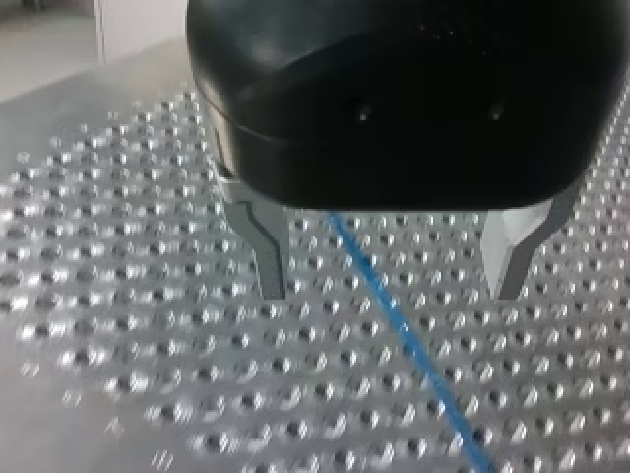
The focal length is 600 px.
Work out how far the perforated table at [99, 257] is from the camera's viewpoint.
Approx. 0.264 m.
The surface at [14, 219] is how far from the perforated table at [99, 257]?
Approx. 0.044 m.
How far apart, point to point, are the surface at [432, 357] and the surface at [18, 377]?
Approx. 0.157 m.
